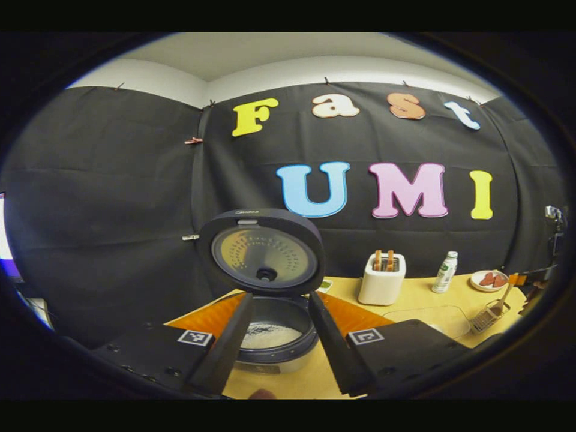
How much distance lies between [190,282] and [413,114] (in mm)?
1559

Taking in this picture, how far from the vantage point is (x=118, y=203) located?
0.638m

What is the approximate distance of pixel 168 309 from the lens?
2.693 feet

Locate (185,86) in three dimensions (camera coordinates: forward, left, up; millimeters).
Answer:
(890, 697, 1035)

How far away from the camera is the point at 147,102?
0.668 m

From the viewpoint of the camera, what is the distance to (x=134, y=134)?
2.177 feet

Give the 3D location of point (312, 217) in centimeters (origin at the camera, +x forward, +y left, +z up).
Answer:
(83.5, -11.0, -0.8)

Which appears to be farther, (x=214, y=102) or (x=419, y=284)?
(x=214, y=102)

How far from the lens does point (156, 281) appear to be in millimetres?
792

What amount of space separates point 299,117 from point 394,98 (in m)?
0.502

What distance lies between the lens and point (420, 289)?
1.835 ft

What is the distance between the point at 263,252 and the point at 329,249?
54.4cm

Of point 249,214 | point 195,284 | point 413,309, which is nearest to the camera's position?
point 249,214

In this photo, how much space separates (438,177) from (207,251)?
890 mm

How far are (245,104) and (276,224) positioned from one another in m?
0.963

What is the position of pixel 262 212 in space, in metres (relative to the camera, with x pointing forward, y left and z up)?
(0.299, 0.040, 0.006)

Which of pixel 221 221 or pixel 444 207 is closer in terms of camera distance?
pixel 221 221

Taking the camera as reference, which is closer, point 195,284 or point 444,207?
point 444,207

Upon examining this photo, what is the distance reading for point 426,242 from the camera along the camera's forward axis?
26.42 inches

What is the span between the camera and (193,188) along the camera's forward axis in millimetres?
987

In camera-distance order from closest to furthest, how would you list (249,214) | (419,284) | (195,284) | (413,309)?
(249,214) < (413,309) < (419,284) < (195,284)

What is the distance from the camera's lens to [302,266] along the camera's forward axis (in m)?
0.350

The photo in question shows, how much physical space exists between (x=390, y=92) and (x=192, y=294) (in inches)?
66.13
